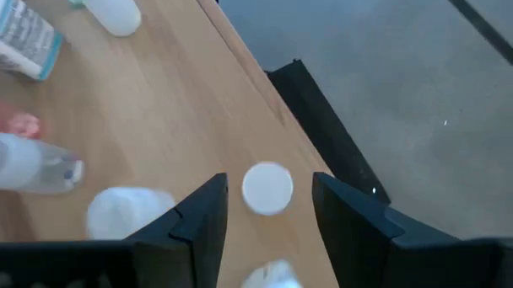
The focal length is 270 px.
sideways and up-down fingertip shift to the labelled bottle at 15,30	7.0 in to the left; 2.3 in up
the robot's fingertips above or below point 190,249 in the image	above
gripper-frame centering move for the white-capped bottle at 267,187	0.1 in to the right; 1.8 in down
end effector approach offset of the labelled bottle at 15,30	4.4 in
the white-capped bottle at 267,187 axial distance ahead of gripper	2.9 in
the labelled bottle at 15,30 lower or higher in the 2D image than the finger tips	higher
